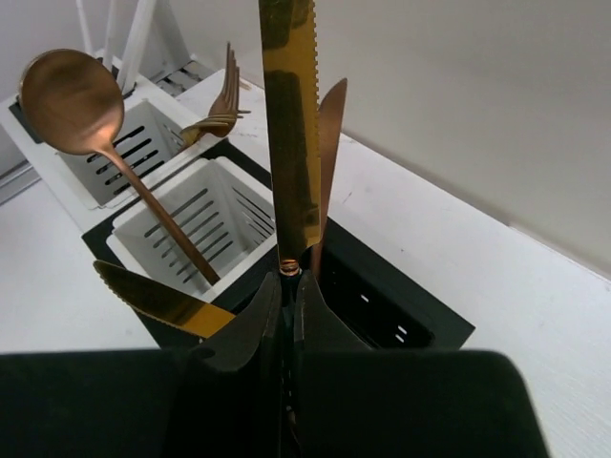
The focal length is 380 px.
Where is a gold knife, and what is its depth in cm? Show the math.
Pixel: (154, 300)
Endpoints: (152, 317), (165, 285)
Apparent size = sqrt((165 - 152)^2 + (317 - 285)^2) = 35 px
Physical size: about 1.4 cm
Distance = focal length * physical size / apparent size = 380 * 1.4 / 35 = 15.2 cm
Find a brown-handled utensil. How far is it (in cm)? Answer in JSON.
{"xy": [71, 99], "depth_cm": 18.8}
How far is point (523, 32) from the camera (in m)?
0.23
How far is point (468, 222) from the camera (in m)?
0.35
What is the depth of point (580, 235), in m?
0.30
